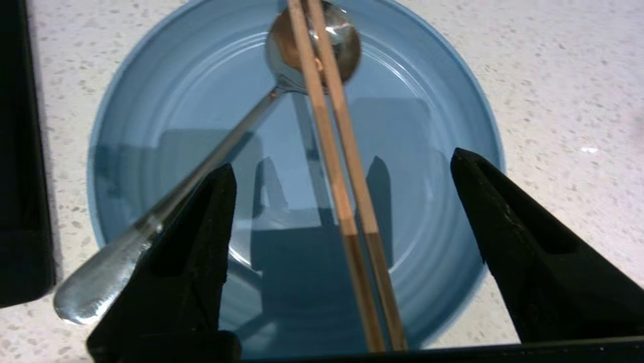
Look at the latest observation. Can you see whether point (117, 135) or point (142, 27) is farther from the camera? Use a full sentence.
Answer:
Of the two, point (117, 135) and point (142, 27), the farther is point (142, 27).
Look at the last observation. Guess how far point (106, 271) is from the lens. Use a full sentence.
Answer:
Point (106, 271) appears at a camera distance of 149 mm.
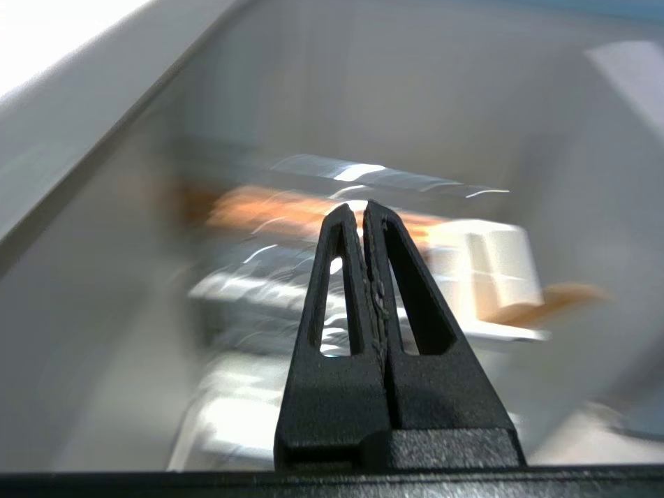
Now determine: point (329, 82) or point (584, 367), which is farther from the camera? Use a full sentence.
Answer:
Comparing how far point (329, 82) and point (584, 367) are from the camera, the farther is point (329, 82).
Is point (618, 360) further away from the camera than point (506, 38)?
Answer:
Nope
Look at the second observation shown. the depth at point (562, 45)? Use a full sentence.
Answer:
Seen from the camera, point (562, 45) lies at a depth of 544 mm.
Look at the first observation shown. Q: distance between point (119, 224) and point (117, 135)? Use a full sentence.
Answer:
Measured point to point, point (119, 224) and point (117, 135) are 46 mm apart.
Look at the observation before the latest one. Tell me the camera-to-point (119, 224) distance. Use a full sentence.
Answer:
Looking through the camera, point (119, 224) is about 164 mm away.
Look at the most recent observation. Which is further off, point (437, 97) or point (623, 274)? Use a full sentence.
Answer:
Out of point (437, 97) and point (623, 274), the one further from the camera is point (437, 97).
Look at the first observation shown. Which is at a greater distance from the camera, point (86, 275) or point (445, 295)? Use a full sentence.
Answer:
Between point (445, 295) and point (86, 275), the one that lies farther from the camera is point (445, 295).
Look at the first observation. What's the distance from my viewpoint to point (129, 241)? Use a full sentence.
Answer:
The distance between the lens and point (129, 241) is 153 mm.
